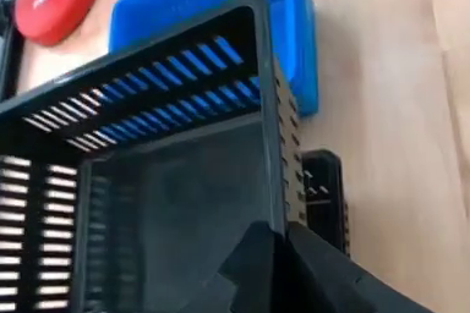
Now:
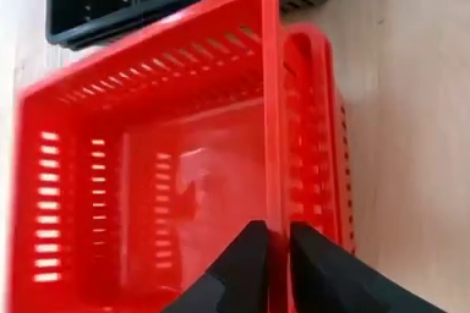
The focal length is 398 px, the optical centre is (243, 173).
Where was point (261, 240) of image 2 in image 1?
on the gripper
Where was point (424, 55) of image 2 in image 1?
out of view
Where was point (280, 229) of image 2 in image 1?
moved
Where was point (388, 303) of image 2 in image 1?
on the gripper
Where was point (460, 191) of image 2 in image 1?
out of view
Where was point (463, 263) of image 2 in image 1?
out of view
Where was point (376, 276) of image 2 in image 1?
on the gripper
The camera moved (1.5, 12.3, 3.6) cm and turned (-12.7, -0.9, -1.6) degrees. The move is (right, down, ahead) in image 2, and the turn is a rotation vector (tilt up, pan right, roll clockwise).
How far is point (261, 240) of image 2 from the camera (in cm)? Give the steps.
Same point in image 1: it moves with the camera, so can't triangulate
Estimated depth ≈ 9.1 cm
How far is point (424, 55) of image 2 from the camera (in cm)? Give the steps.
Same point in image 1: out of view, so can't triangulate
Estimated depth ≈ 18.0 cm
